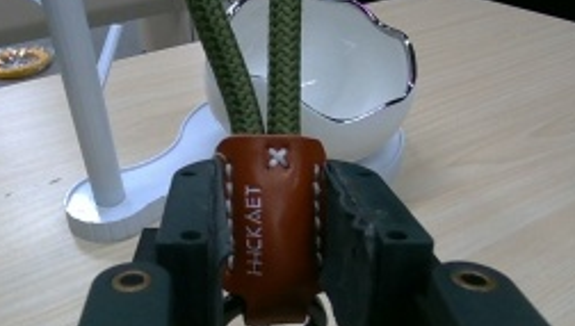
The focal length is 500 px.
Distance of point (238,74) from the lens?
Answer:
About 94 millimeters.
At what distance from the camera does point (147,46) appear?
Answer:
About 1655 millimeters.
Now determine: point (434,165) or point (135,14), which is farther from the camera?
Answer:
Point (135,14).
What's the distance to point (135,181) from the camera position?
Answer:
About 326 millimeters.
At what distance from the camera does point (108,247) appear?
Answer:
About 292 millimeters.
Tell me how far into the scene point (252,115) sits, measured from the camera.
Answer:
About 95 millimeters.
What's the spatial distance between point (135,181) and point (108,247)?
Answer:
About 52 millimeters.
